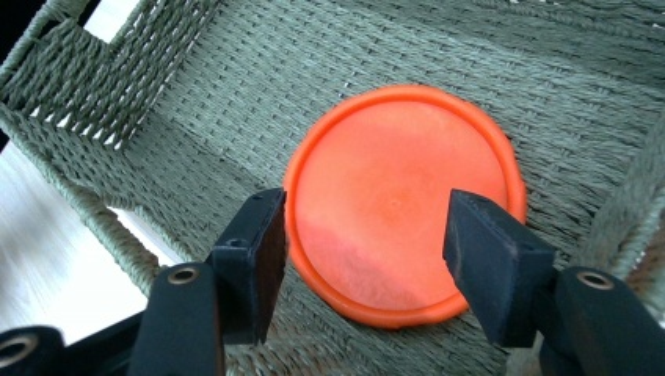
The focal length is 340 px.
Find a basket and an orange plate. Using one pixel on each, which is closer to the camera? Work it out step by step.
Basket: pixel (157, 119), depth ≈ 34.4 cm
Orange plate: pixel (405, 144), depth ≈ 21.7 cm
Compare the depths: 21.7 < 34.4
Answer: orange plate
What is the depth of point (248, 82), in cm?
31.1
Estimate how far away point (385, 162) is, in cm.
21.9
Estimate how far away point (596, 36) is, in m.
0.210
